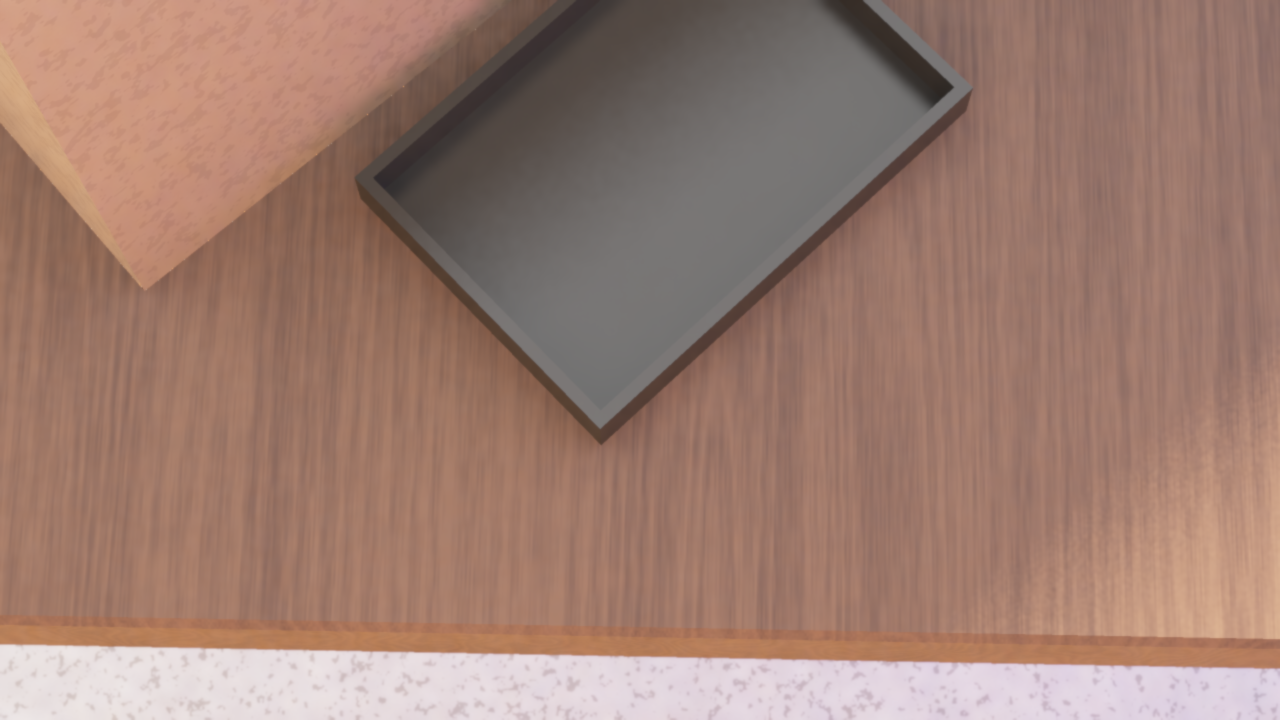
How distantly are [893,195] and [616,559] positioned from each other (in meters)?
0.111

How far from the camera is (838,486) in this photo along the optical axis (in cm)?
64.4

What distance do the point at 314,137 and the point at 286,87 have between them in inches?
1.43

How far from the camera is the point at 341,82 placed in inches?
25.31

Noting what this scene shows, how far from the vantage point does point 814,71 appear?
0.670 meters

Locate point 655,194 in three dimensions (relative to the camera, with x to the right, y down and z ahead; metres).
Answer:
(0.004, -0.040, 0.661)

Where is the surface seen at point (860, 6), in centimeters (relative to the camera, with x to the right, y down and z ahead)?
(5.3, -8.5, 66.6)

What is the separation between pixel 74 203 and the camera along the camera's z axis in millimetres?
650

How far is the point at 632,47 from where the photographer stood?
672 millimetres

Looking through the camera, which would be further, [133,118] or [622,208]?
[622,208]

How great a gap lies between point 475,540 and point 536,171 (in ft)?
0.298

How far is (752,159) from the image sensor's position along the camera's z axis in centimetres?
66.3

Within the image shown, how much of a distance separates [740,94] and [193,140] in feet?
0.450

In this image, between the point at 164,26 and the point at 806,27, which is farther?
the point at 806,27

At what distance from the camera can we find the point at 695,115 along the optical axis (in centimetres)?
66.7

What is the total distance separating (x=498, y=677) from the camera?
52.30 inches

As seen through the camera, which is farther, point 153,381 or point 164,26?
point 153,381

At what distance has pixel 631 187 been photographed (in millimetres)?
662

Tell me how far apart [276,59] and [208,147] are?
0.027 meters

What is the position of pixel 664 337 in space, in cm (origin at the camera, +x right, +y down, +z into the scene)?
(0.6, -0.5, 65.1)

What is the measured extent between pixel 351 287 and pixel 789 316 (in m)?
0.104
